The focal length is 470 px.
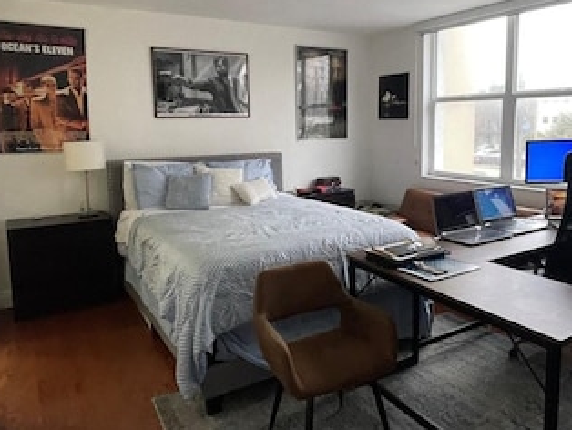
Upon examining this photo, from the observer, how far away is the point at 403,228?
303cm

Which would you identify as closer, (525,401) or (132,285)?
(525,401)

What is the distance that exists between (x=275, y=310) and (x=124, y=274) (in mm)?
2257

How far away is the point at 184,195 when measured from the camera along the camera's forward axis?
13.0 ft

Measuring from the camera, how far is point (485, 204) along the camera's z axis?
111 inches

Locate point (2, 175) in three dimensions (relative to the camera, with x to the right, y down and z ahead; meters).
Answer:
(-2.18, -0.33, 3.91)

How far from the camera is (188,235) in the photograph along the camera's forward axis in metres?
3.02

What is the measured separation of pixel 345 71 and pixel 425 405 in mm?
3919

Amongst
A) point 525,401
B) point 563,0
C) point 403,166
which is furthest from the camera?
point 403,166

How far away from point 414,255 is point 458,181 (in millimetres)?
2671

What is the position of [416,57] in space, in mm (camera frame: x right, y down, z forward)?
(1416, -1700, 4852)

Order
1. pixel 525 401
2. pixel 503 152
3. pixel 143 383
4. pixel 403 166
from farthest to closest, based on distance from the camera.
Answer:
pixel 403 166, pixel 503 152, pixel 143 383, pixel 525 401

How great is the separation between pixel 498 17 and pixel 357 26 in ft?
4.82

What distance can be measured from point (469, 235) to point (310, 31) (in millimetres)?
3293

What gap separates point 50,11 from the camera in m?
3.85

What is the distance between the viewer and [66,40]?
394 cm

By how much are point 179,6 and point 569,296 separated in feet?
12.1

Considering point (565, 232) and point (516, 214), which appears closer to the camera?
point (565, 232)

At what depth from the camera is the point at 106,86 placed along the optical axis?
162 inches

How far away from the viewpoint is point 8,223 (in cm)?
377

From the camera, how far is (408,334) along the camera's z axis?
2.94 metres

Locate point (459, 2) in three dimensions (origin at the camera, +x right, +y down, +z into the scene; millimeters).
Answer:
(1533, -1860, 3884)

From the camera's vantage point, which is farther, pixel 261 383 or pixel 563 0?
pixel 563 0
